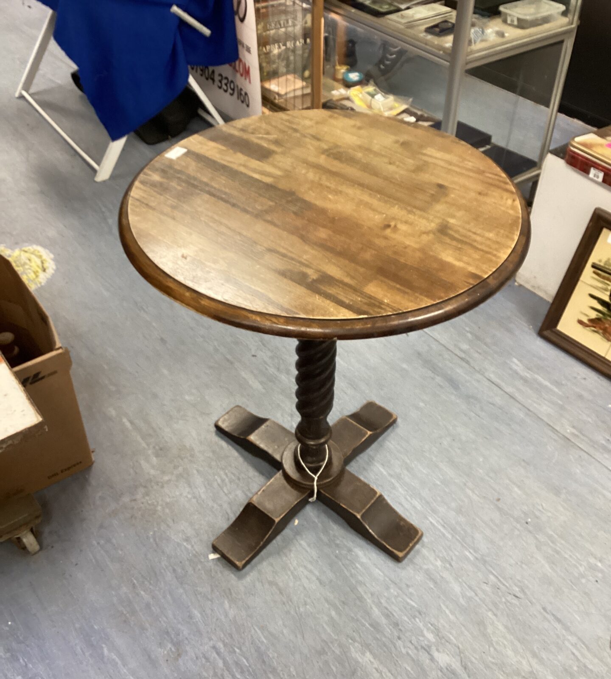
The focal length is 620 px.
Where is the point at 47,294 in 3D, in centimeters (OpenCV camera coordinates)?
(-83, -14, 200)

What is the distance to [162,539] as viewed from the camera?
138 cm

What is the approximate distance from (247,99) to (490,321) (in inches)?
49.1

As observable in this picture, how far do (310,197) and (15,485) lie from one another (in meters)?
0.93

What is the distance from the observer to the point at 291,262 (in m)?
0.90

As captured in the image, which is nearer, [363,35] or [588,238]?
[588,238]

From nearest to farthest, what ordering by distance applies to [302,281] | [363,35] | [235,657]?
1. [302,281]
2. [235,657]
3. [363,35]

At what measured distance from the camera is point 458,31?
176 centimetres

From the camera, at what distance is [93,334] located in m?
1.86

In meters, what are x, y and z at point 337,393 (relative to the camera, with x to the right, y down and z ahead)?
(0.09, 0.15, 1.70)

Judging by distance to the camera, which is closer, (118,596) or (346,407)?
(118,596)

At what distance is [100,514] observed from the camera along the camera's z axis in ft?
4.66

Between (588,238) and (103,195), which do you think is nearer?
(588,238)

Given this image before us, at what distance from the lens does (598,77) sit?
8.57ft

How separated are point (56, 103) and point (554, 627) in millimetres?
3005

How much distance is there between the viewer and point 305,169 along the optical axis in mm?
1091

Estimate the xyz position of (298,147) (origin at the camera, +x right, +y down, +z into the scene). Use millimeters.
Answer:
(-13, -358, 1154)

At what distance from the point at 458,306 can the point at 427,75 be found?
160 cm

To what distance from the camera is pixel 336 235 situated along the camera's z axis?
3.09 feet

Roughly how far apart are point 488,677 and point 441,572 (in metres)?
0.21

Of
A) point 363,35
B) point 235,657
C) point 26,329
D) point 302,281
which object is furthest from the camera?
point 363,35

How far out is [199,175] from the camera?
108cm

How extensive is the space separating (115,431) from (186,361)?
292 mm
